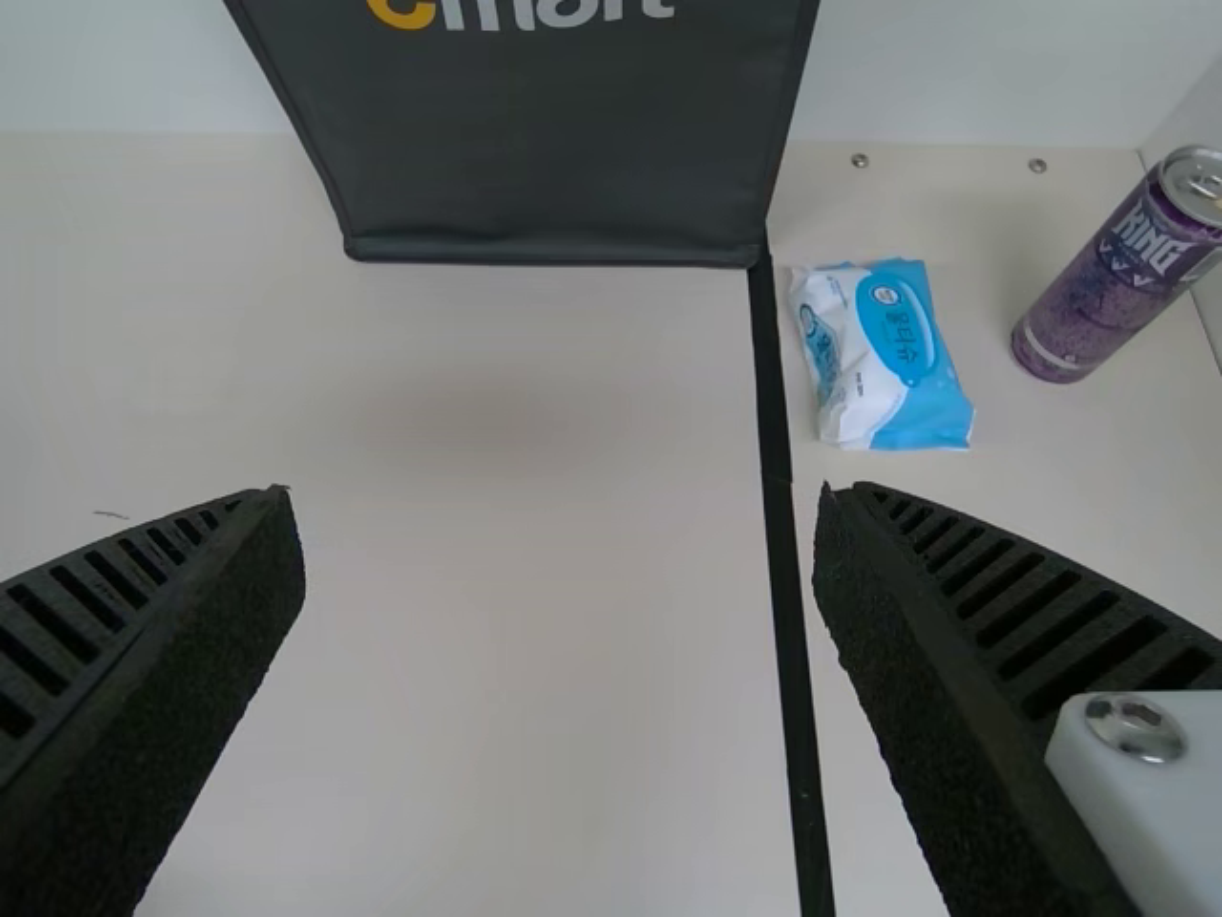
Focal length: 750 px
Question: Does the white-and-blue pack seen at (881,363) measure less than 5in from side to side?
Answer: Yes

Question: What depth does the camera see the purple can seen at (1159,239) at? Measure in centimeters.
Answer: Maybe 38cm.

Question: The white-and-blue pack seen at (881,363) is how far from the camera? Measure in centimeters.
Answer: It's 44cm away.

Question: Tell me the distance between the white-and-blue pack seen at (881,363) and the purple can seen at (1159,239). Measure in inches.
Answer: 6in or so.

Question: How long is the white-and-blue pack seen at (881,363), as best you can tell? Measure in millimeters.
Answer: I'd say 119mm.

